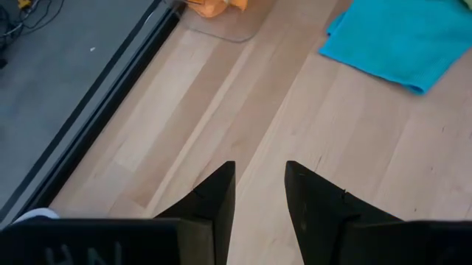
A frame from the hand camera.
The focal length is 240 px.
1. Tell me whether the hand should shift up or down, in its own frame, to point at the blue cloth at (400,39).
Up
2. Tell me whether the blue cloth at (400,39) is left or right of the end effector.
Right
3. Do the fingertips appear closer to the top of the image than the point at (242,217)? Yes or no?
Yes
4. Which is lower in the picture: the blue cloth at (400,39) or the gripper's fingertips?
The gripper's fingertips
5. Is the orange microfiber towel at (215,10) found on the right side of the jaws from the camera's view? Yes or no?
No
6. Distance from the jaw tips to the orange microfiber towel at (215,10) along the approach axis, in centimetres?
33.0 cm
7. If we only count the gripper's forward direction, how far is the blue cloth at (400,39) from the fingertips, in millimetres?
219 mm
